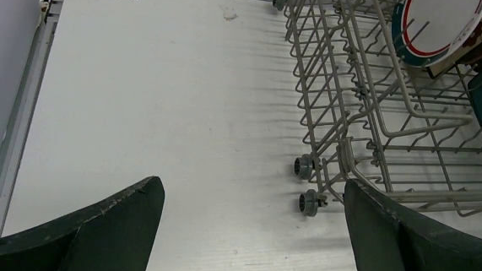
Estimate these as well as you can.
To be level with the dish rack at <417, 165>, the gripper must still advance 230 millimeters.
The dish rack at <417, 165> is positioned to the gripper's right.
